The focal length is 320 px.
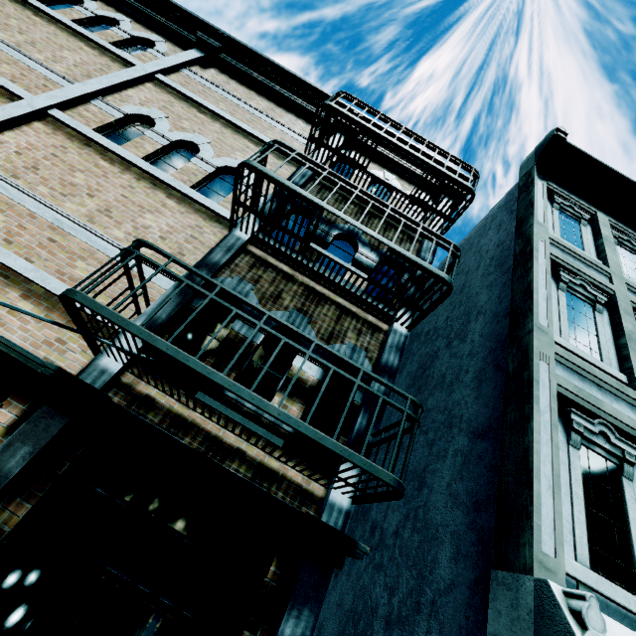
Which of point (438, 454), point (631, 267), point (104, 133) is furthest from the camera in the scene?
point (631, 267)

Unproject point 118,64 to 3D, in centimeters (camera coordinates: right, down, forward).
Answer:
(-421, -537, 672)

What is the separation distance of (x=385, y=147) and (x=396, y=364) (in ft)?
21.2

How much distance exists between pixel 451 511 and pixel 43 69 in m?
10.1

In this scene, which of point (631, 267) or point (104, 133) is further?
point (631, 267)

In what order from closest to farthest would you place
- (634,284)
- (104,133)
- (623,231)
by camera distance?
(104,133) < (634,284) < (623,231)

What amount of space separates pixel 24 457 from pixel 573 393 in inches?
243

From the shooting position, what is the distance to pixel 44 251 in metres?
4.11

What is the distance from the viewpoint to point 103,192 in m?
4.88

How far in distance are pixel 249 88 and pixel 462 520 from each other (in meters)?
9.74

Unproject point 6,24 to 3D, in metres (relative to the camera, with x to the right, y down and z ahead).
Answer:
(-6.13, -5.78, 6.26)

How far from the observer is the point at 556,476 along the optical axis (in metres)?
3.42

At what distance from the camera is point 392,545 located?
5090 millimetres

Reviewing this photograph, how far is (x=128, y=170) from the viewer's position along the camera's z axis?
5.27 metres

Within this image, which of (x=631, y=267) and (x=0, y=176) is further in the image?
(x=631, y=267)

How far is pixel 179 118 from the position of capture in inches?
252

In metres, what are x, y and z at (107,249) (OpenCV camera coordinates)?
(-2.89, -0.94, 4.38)

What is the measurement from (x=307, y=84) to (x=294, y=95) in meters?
0.41

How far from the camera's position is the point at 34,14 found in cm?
671

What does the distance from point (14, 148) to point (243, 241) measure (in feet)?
12.0

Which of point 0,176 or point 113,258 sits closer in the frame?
point 113,258

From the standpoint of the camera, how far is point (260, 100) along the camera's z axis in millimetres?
7738

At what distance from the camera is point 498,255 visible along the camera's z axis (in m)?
7.33
